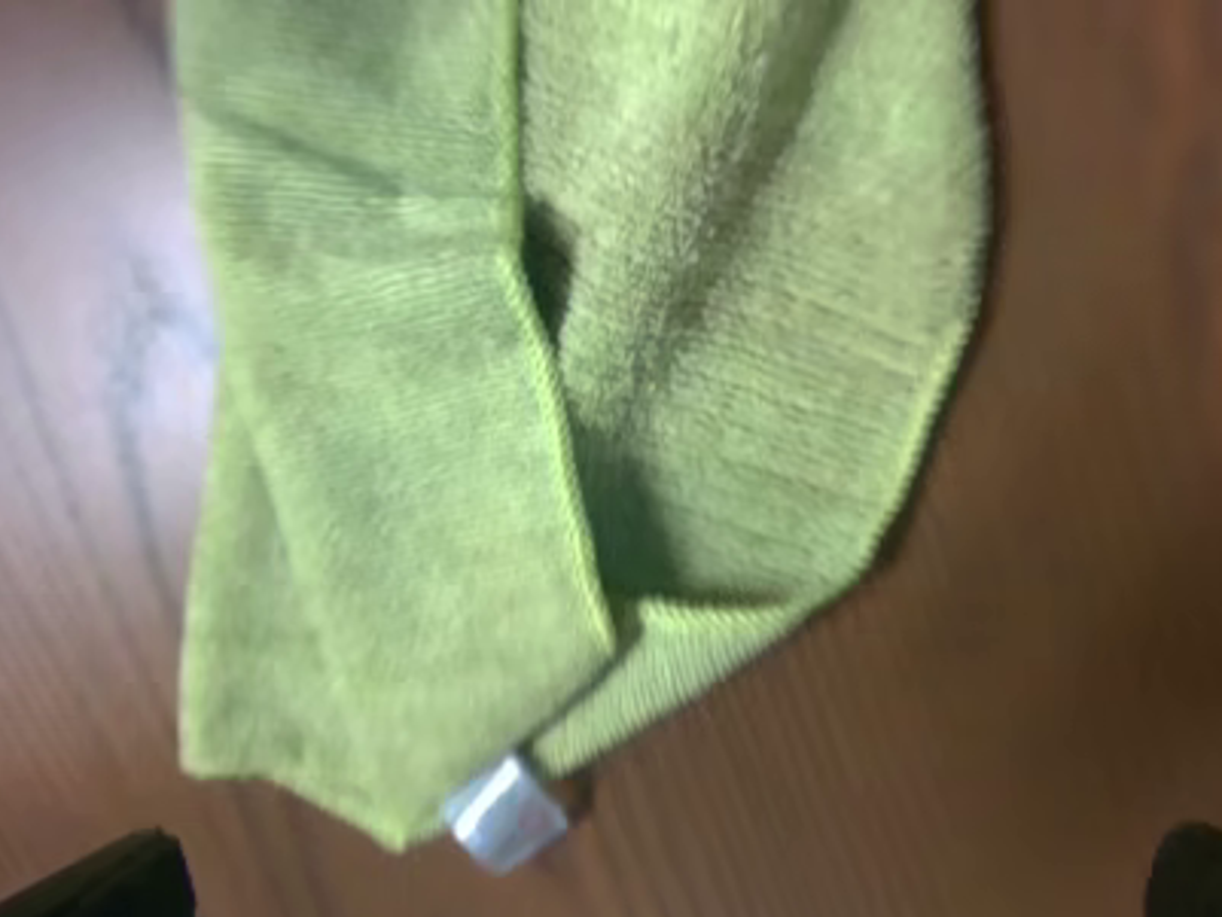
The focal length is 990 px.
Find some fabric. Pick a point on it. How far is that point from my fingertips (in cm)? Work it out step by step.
Where the fingertips would meet: pixel (653, 907), depth ≈ 9.5 cm
Fabric: pixel (598, 223), depth ≈ 21.3 cm
Forward = object depth − fingertip depth = 21.3 − 9.5 = 11.8 cm
Right of the fingertips ≈ -1.2 cm
Down from the fingertips ≈ -10.4 cm
Distance = √(forward² + right² + down²) = √(11.8² + (-1.2)² + (-10.4)²) = 15.8 cm
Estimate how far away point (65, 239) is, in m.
0.235
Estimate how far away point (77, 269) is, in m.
0.237
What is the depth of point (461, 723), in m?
0.244
